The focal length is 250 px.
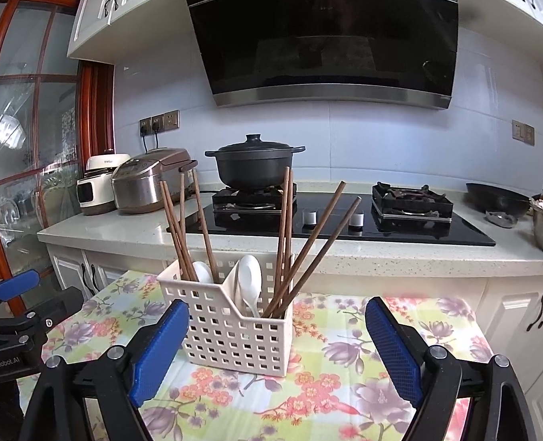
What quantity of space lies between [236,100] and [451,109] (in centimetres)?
87.3

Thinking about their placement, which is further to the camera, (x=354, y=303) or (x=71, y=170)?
(x=71, y=170)

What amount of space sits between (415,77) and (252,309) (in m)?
0.869

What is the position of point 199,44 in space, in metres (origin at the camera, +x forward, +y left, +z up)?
(0.692, 0.260, 0.638)

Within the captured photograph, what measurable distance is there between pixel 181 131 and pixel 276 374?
1.080 metres

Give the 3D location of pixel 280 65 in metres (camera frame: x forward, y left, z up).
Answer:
(0.729, -0.026, 0.535)

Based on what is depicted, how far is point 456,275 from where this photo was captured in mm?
356

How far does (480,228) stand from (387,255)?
0.376 meters

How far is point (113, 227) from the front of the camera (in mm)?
666

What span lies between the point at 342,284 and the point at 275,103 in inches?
30.37

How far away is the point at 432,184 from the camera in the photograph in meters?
0.850

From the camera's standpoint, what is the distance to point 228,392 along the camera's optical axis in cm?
25.0

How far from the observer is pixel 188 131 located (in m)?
1.041

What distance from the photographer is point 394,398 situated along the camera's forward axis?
0.214m

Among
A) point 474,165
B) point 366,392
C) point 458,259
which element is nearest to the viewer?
point 366,392

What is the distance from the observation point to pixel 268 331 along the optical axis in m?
0.246

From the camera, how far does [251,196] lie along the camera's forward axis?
0.670m

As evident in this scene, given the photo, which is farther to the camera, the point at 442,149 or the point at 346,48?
the point at 442,149

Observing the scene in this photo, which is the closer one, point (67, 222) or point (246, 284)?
point (246, 284)

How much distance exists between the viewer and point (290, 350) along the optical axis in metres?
0.321

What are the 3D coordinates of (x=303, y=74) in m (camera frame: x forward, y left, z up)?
(0.740, -0.106, 0.507)

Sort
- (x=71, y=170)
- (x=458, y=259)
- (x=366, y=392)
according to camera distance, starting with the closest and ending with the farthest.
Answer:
(x=366, y=392) → (x=458, y=259) → (x=71, y=170)

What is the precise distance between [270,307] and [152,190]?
68.2cm
